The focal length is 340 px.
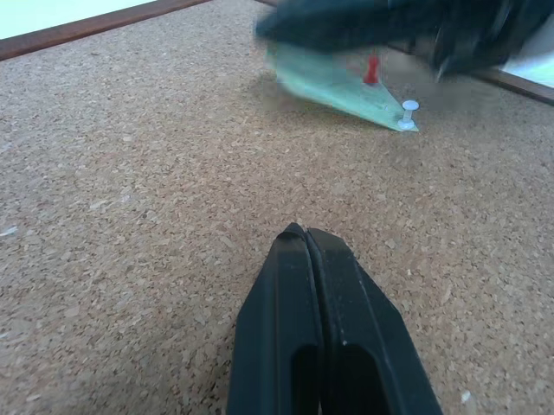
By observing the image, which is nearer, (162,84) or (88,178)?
(88,178)

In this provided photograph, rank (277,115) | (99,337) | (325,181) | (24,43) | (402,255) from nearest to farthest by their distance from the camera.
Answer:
(99,337) → (402,255) → (325,181) → (277,115) → (24,43)

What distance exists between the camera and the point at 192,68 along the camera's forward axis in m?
0.179

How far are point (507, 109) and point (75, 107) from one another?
0.703ft

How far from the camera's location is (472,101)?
18.3cm

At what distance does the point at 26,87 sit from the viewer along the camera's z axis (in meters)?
0.154

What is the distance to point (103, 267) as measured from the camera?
0.097m

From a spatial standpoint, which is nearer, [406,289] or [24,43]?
[406,289]

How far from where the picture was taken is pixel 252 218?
11.4cm

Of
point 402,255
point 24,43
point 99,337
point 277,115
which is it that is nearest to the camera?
point 99,337

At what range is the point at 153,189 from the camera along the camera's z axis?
0.119 m

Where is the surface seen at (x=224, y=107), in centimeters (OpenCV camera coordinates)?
(-2.4, -4.7, 15.7)

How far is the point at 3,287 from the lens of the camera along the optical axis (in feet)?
0.296

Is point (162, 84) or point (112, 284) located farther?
point (162, 84)

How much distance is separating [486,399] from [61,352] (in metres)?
0.104

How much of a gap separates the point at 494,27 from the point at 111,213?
148 millimetres

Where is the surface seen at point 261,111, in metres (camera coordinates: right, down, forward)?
(-0.007, -0.046, 0.158)

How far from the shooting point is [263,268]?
0.084m

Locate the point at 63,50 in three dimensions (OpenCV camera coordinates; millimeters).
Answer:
(-115, -86, 180)

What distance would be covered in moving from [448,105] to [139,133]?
15.3 centimetres

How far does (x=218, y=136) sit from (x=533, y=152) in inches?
5.64

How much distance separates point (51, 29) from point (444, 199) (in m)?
0.224

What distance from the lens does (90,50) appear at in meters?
0.183
